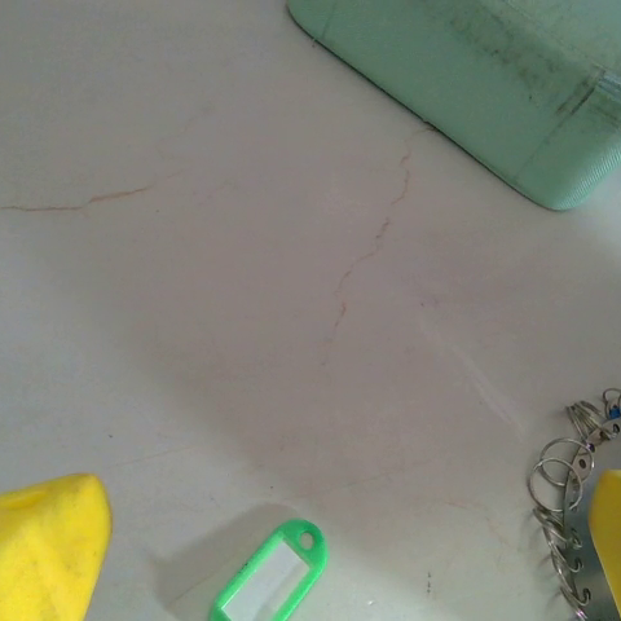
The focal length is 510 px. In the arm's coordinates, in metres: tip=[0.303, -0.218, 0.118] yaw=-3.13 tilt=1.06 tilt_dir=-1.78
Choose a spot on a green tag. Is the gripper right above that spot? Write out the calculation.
Green tag: at (272, 582)
Spot straight below the gripper: (244, 560)
Offset right in the picture ≈ 0.011 m
Offset up in the picture ≈ -0.007 m
Picture right, in the arm's axes = (cos(yaw), sin(yaw)) = (cos(-3.13), sin(-3.13)) = (-1.000, -0.012)
Picture up, in the arm's axes = (-sin(yaw), cos(yaw)) = (0.012, -1.000)
Move = offset right * picture right + offset up * picture up = 0.011 * (-1.000, -0.012) + (-0.007) * (0.012, -1.000) = (-0.011, 0.007) m
Goal = tip + move = (0.303, -0.218) + (-0.011, 0.007) = (0.292, -0.211) m
Distance to move = sqrt((-0.011)^2 + 0.007^2) = 0.013 m
Lined up (within 0.02 m)? 0.013 < 0.02, so yes
